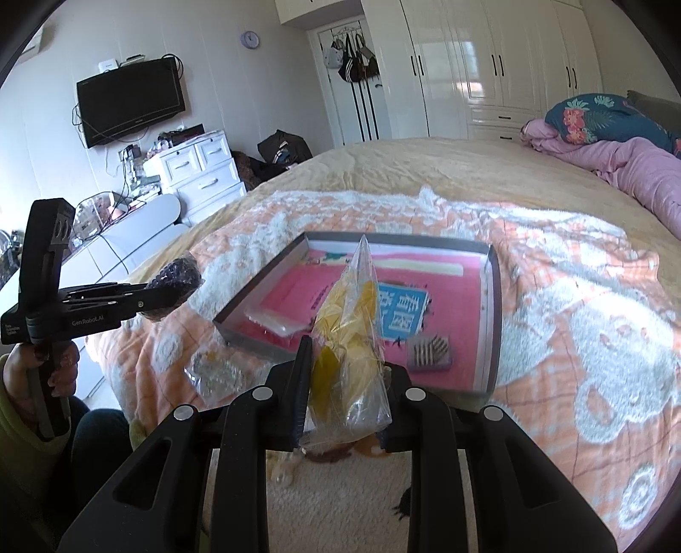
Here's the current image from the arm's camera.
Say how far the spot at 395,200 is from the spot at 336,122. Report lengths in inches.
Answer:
Just about 125.9 in.
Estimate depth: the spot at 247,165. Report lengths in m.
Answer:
About 1.739 m from the camera.
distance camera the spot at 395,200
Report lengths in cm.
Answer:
Somewhere near 57.5 cm.
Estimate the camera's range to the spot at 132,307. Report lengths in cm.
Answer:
I'd estimate 15.7 cm.
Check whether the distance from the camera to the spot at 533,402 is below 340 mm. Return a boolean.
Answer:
true
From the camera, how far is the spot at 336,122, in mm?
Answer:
I'd estimate 3098 mm.
